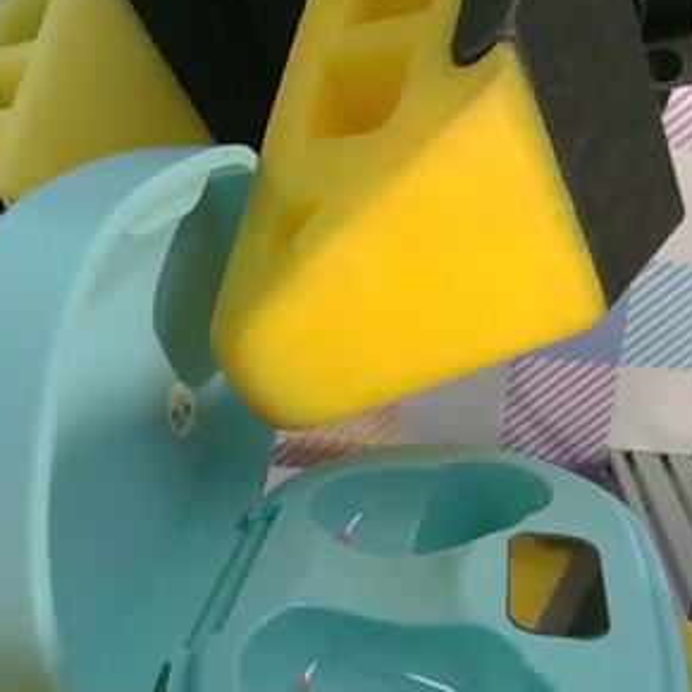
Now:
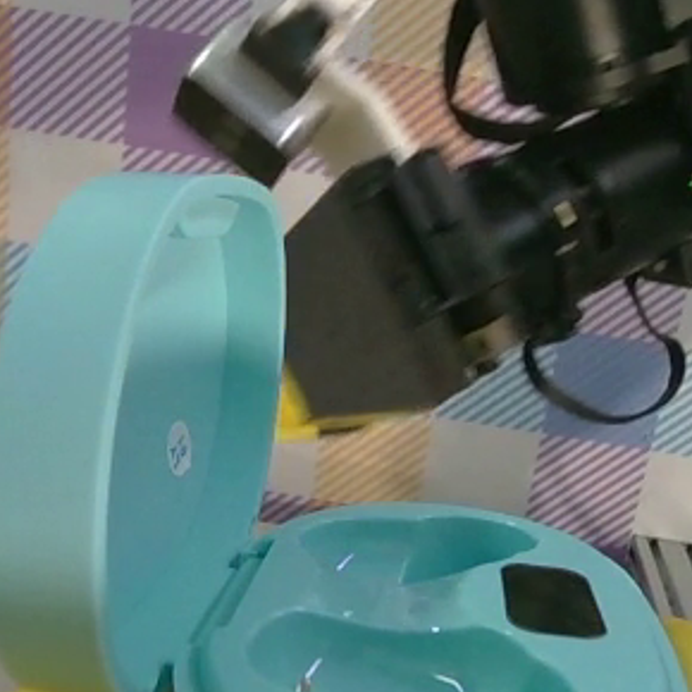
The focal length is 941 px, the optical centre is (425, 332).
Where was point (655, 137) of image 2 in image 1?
moved
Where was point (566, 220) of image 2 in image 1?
moved
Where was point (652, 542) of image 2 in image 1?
[627, 455]
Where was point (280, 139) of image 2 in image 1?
hidden
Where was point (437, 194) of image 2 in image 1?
moved
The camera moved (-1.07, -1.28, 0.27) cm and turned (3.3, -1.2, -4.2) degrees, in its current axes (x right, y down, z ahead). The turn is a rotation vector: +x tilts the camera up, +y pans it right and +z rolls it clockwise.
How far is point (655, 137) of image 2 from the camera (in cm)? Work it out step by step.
Match in image 1: it moved, so can't triangulate
Estimated depth ≈ 30.9 cm
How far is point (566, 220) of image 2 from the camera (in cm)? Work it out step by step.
Match in image 1: it moved, so can't triangulate
Estimated depth ≈ 28.9 cm
